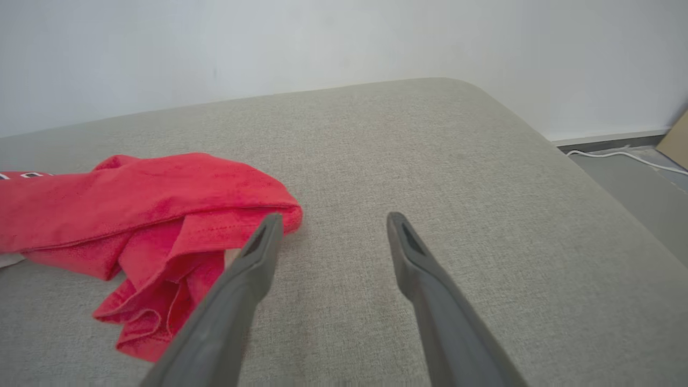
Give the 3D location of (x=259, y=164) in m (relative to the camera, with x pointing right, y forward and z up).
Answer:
(-0.081, 0.259, 0.028)

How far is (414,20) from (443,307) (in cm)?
55.5

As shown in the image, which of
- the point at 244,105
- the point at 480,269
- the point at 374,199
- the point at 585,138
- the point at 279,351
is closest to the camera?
the point at 279,351

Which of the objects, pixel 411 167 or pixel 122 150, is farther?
pixel 122 150

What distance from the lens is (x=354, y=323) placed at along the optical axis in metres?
0.159

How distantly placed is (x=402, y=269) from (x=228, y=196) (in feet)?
0.373

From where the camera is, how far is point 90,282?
0.179 meters

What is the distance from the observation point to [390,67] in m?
0.537

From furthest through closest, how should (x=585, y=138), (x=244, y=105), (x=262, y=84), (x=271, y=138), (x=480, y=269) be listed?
(x=585, y=138)
(x=262, y=84)
(x=244, y=105)
(x=271, y=138)
(x=480, y=269)

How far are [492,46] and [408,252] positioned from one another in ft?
2.021

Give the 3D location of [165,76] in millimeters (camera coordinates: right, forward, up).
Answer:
(-343, 499, 227)

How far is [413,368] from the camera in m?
0.143

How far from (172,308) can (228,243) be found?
0.168ft

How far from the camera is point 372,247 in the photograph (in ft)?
0.630

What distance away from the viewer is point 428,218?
0.208 metres

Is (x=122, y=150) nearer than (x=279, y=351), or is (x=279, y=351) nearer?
(x=279, y=351)

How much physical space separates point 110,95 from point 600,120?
1179 millimetres

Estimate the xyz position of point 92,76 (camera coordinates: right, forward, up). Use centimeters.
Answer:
(-47.8, 48.0, 22.3)

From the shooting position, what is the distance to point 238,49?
1.588 ft

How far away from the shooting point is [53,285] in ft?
0.586

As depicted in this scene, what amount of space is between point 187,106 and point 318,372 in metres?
0.393

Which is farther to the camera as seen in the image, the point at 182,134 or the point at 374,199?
the point at 182,134

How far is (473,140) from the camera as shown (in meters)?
0.283
